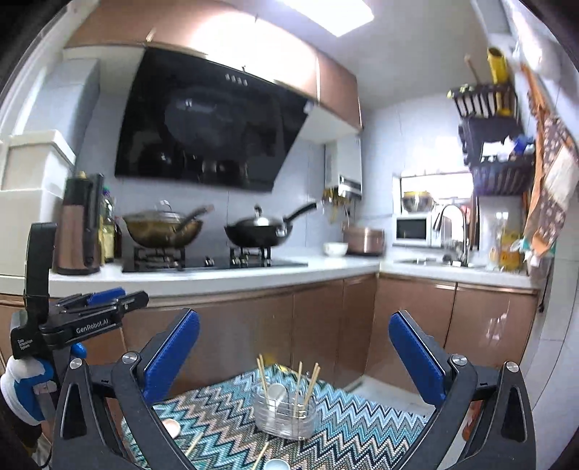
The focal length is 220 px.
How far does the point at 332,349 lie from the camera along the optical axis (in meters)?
0.95

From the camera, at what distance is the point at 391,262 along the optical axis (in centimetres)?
111.4

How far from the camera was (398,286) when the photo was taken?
106.5 cm

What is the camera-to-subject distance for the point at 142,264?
652mm

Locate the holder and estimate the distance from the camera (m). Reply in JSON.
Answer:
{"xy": [284, 416], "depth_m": 0.364}

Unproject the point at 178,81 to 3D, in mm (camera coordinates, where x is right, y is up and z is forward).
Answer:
(-465, 662, 618)

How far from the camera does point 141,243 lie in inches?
25.99

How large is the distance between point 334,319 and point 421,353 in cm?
90.8

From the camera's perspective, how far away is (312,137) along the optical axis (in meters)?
1.48

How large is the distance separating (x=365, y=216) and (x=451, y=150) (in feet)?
3.03

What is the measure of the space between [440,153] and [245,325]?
66.92 inches

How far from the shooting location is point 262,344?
27.42 inches

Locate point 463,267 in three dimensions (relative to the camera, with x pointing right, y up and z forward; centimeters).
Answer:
(92.7, -11.7, 96.8)

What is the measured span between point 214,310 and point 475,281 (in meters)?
1.04

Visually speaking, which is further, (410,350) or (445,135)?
(445,135)

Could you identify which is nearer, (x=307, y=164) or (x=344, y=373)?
(x=344, y=373)

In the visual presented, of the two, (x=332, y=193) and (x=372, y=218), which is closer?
(x=332, y=193)

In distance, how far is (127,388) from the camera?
0.05 metres
